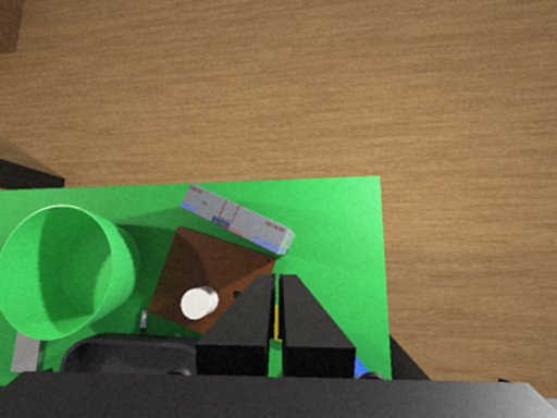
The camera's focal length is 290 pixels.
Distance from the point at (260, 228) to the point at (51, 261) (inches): 18.8
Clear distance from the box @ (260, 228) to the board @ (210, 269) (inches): 0.5
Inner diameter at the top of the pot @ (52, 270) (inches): 8.9
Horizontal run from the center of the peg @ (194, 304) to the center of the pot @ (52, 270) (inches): 9.8
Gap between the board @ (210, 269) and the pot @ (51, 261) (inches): 1.8
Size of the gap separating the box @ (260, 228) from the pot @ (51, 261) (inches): 5.6
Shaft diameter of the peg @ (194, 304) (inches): 2.0
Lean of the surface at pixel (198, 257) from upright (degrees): 90
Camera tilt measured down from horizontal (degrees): 78
